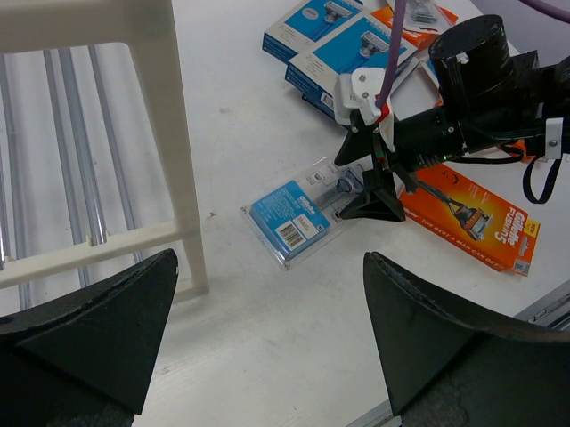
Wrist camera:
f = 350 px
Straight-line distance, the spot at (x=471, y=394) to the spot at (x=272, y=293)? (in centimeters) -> Roughly 36.6 centimeters
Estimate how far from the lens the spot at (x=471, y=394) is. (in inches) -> Roughly 2.6 inches
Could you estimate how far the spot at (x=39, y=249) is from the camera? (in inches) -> Roughly 15.7 inches
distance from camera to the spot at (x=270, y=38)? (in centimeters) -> Roughly 56.2 centimeters
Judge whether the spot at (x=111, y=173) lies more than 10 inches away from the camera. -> Yep
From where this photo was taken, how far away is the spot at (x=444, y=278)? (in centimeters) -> Roughly 46.6 centimeters
